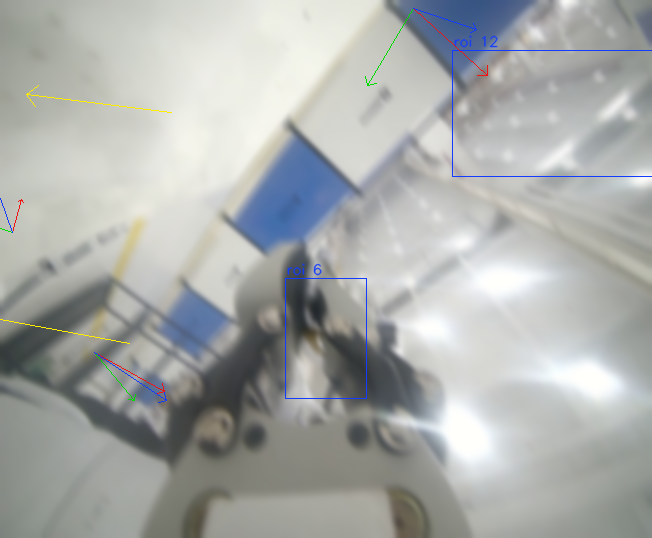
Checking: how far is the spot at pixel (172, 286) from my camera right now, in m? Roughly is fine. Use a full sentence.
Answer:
Seen from the camera, the spot at pixel (172, 286) lies at a depth of 4.1 m.
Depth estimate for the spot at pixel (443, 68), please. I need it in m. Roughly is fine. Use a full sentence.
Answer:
Seen from the camera, the spot at pixel (443, 68) lies at a depth of 2.3 m.
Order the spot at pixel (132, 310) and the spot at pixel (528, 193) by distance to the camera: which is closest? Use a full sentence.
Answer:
From the camera's viewpoint, the closer of the spot at pixel (132, 310) and the spot at pixel (528, 193) is the spot at pixel (132, 310).
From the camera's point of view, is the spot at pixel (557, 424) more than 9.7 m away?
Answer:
No.
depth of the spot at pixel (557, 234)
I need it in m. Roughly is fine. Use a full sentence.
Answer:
Relative to the camera, the spot at pixel (557, 234) sits at a depth of 4.9 m.
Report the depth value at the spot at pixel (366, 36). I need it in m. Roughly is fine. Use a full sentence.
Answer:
The picture puts the spot at pixel (366, 36) at a depth of 2.4 m.
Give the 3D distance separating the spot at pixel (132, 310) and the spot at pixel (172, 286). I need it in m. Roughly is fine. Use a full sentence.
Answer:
Measured in 3D, the distance from the spot at pixel (132, 310) to the spot at pixel (172, 286) is 1.3 m.
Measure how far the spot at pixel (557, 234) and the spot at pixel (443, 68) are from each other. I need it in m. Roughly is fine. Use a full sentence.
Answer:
The distance separating the spot at pixel (557, 234) and the spot at pixel (443, 68) is roughly 4.8 m.
